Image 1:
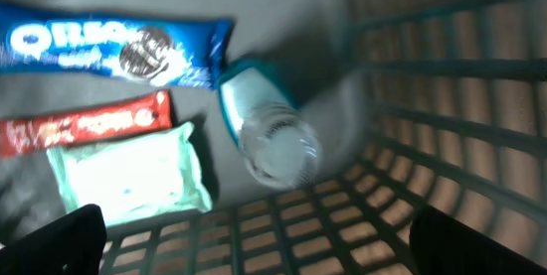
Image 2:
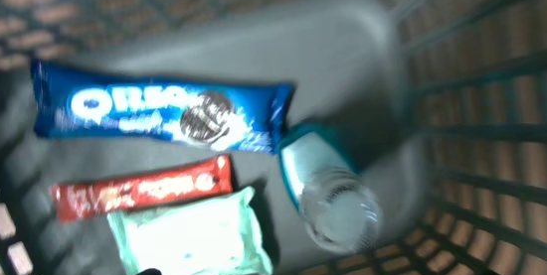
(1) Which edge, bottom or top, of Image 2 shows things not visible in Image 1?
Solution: top
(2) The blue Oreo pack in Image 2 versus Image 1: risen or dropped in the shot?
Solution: dropped
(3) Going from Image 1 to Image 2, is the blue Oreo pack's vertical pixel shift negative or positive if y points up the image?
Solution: negative
